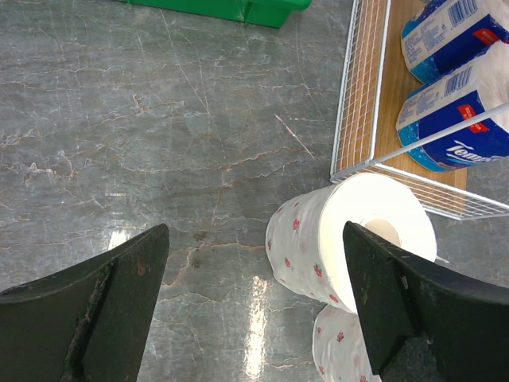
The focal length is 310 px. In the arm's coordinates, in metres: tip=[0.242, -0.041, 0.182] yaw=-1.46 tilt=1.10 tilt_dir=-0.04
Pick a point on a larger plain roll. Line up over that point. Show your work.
Larger plain roll: pixel (305, 248)
Going straight down, the gripper lands at: (208, 244)
Error right in the picture ≈ 0.063 m
Error up in the picture ≈ -0.007 m
Picture right, in the arm's axes = (cos(yaw), sin(yaw)) = (cos(-1.46), sin(-1.46)) = (0.111, -0.994)
Picture up, in the arm's axes = (-sin(yaw), cos(yaw)) = (0.994, 0.111)
Move = error right × picture right + error up × picture up = 0.063 × (0.111, -0.994) + (-0.007) × (0.994, 0.111) = (0.000, -0.063) m
New position = tip + move = (0.242, -0.041) + (0.000, -0.063) = (0.242, -0.104) m
Length of the move = √(0.000² + (-0.063)²) = 0.063 m
Lined up to begin with (within 0.02 m)? 0.063 ≥ 0.02, so no
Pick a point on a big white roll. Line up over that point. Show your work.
Big white roll: pixel (339, 354)
Going straight down, the gripper lands at: (208, 244)
Error right in the picture ≈ 0.114 m
Error up in the picture ≈ -0.099 m
Picture right, in the arm's axes = (cos(yaw), sin(yaw)) = (cos(-1.46), sin(-1.46)) = (0.111, -0.994)
Picture up, in the arm's axes = (-sin(yaw), cos(yaw)) = (0.994, 0.111)
Move = error right × picture right + error up × picture up = 0.114 × (0.111, -0.994) + (-0.099) × (0.994, 0.111) = (-0.086, -0.124) m
New position = tip + move = (0.242, -0.041) + (-0.086, -0.124) = (0.156, -0.165) m
Length of the move = √((-0.086)² + (-0.124)²) = 0.151 m
Lined up to begin with (within 0.02 m)? 0.151 ≥ 0.02, so no
